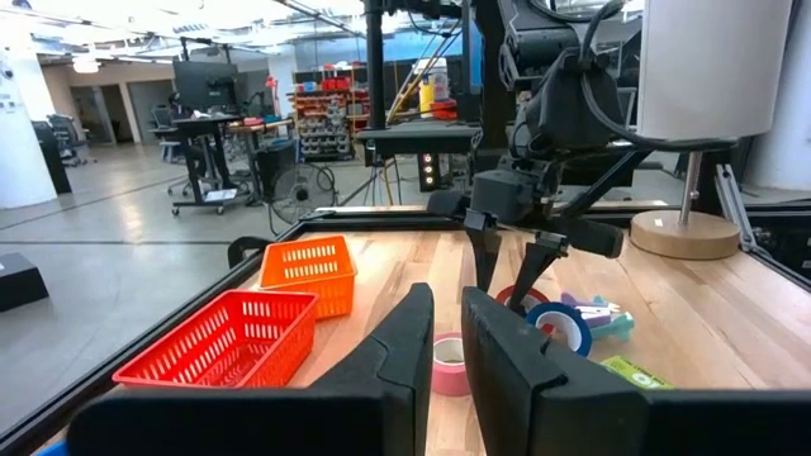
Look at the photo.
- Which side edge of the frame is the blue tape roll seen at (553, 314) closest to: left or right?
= right
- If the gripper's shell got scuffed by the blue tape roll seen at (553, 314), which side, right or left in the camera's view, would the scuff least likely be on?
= left
